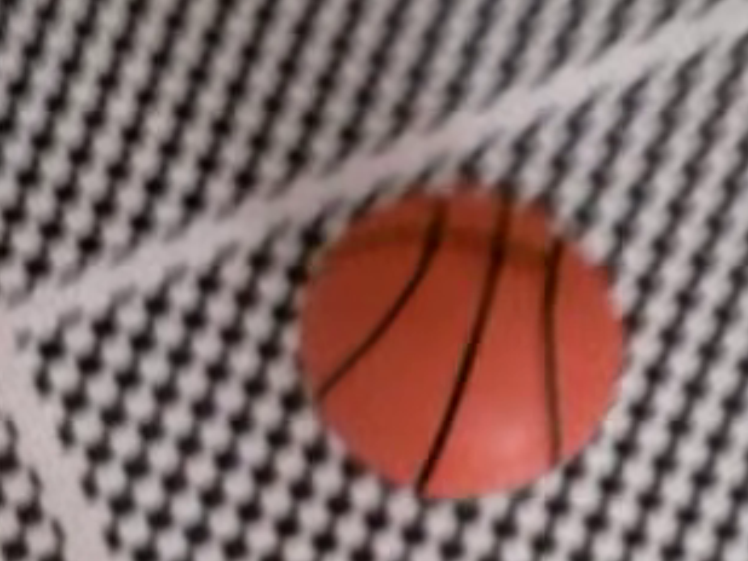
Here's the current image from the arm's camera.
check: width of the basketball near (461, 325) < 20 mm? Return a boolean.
false
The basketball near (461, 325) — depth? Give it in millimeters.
138 mm
